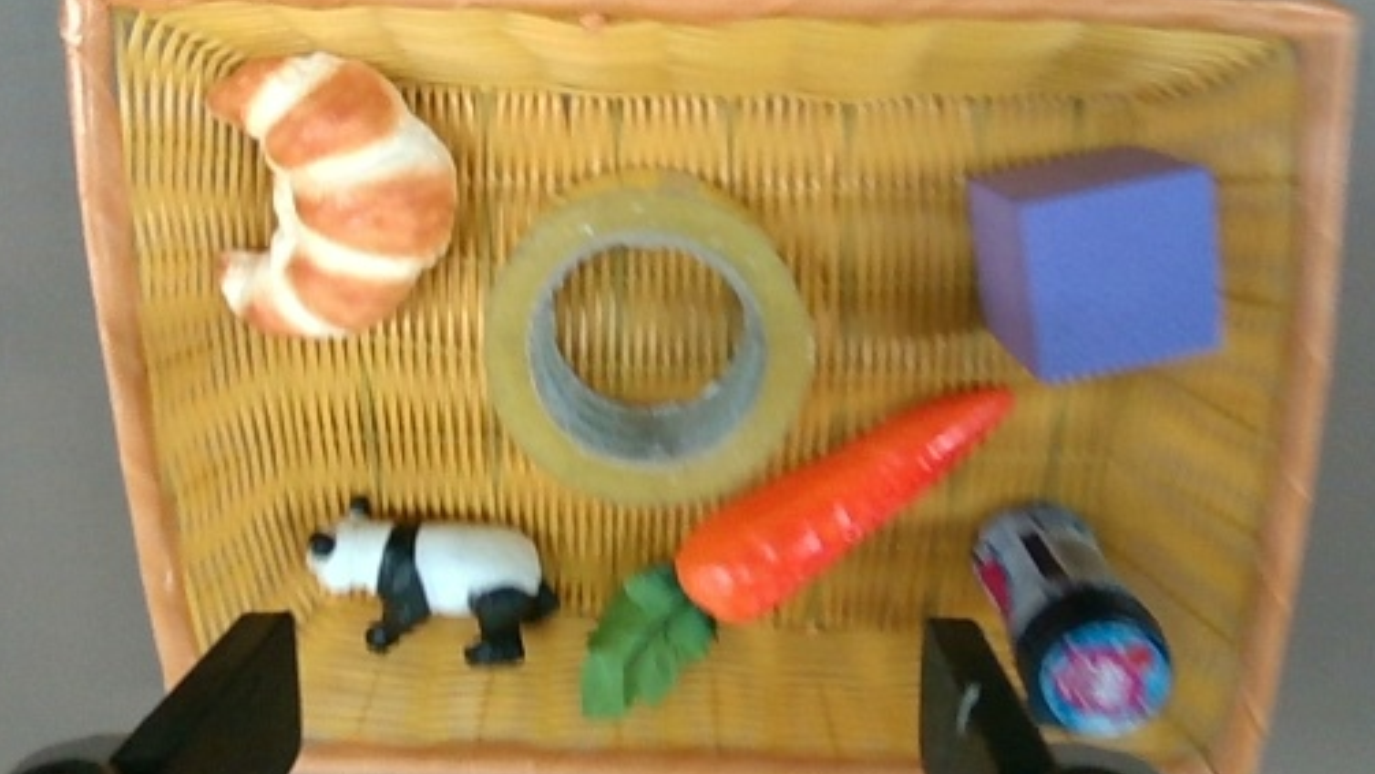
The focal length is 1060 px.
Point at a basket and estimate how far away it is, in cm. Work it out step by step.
Position in the image: (840, 105)
Edges: (106, 370), (1325, 400)
Apparent size = sqrt((1325 - 106)^2 + (400 - 370)^2) = 1219 px
Real size: about 40.2 cm
Depth = focal length * real size / apparent size = 1060 * 40.2 / 1219 = 35.0 cm
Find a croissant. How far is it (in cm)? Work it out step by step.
Position in the image: (359, 170)
Edges: (324, 52), (345, 336)
Apparent size = sqrt((345 - 324)^2 + (336 - 52)^2) = 285 px
Real size: about 9.7 cm
Depth = focal length * real size / apparent size = 1060 * 9.7 / 285 = 36.1 cm
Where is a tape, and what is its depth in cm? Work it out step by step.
Position in the image: (671, 452)
Edges: (517, 247), (780, 439)
Apparent size = sqrt((780 - 517)^2 + (439 - 247)^2) = 326 px
Real size: about 11.1 cm
Depth = focal length * real size / apparent size = 1060 * 11.1 / 326 = 36.1 cm
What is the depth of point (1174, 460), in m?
0.393
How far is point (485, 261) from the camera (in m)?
0.402
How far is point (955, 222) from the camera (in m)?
0.397
